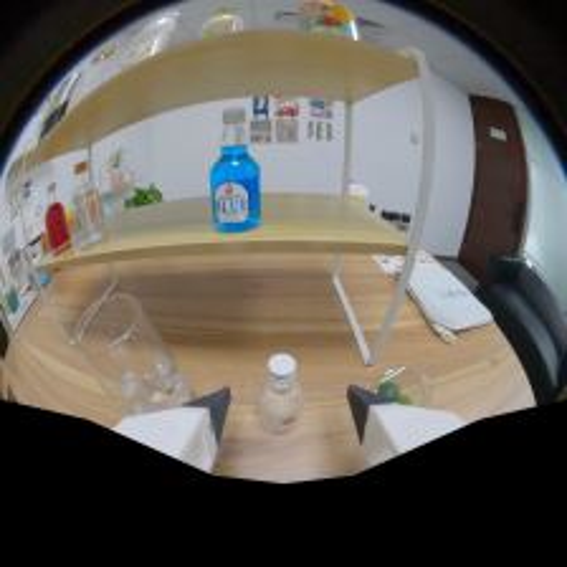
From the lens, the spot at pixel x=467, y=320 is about 274 mm away.
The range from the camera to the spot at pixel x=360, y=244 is 158 mm.
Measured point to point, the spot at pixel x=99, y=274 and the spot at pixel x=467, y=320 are 809 mm apart.
